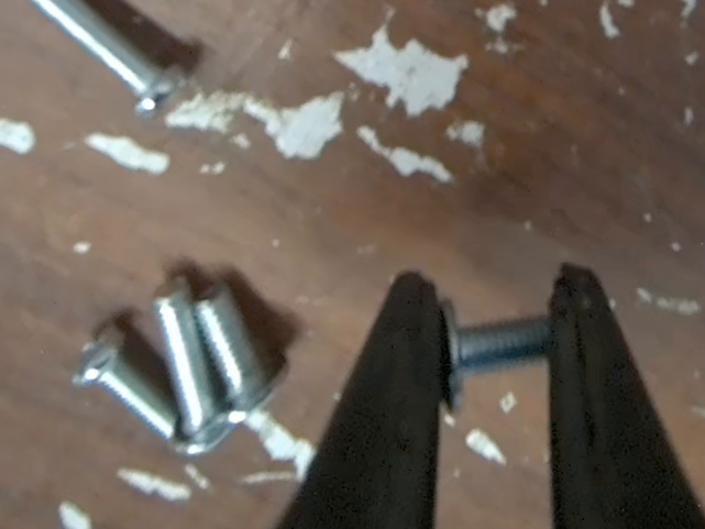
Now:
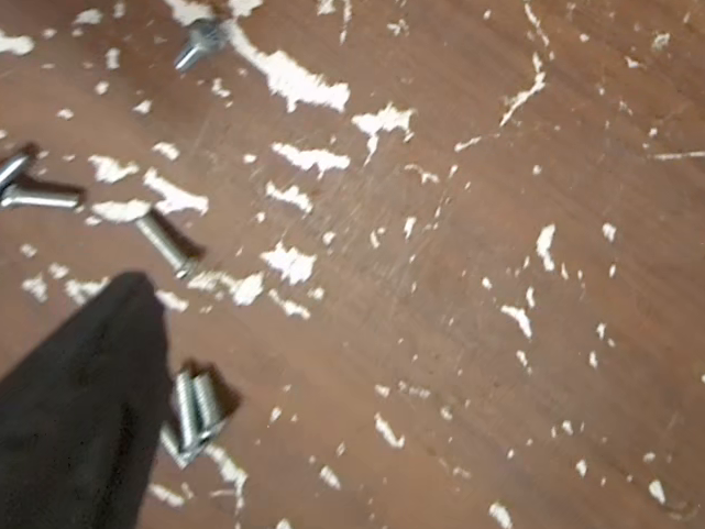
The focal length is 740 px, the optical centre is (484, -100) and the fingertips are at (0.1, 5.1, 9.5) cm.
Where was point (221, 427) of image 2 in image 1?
[263, 384]
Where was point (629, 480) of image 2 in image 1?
out of view
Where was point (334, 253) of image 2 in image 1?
[512, 50]
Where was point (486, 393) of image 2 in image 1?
out of view
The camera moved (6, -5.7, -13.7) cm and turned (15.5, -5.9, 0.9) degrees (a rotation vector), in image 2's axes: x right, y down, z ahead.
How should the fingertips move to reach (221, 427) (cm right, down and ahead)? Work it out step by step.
Match in image 1: (263, 384)
Lens distortion: small
Without the rotation = (263, 384) rotated by (-15.5, 5.9, -0.9) degrees = (309, 724)
Parallax in y = 724 − 427 = 297 px
Pixels from centre = 724 − (-100) = 824 px
Depth = (focal length × move down − pixels from centre × move ahead) ÷ parallax = (740 × (-5.7) − 824 × (-13.7)) ÷ 297 = (-4218 − (-11288.8)) ÷ 297 = 7070.8 ÷ 297 = 23.8 cm
Right of the camera ≈ -8.5 cm
Down from the camera ≈ 15.9 cm
From the fingertips = (right, down, depth) − fingertips = (-8.5, 15.9, 23.8) − (0.1, 5.1, 9.5) = (-8.6, 10.8, 14.3) cm
Between the fingers? no
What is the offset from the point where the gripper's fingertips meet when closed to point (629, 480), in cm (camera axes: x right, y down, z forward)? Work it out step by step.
Match in image 1: out of view, so can't triangulate
Estimated depth ≈ 21.9 cm
Right of the camera ≈ 4.3 cm
Down from the camera ≈ 16.0 cm
From the fingertips = (right, down, depth) − fingertips = (4.3, 16.0, 21.9) − (0.1, 5.1, 9.5) = (4.2, 10.9, 12.4) cm
Between the fingers? no
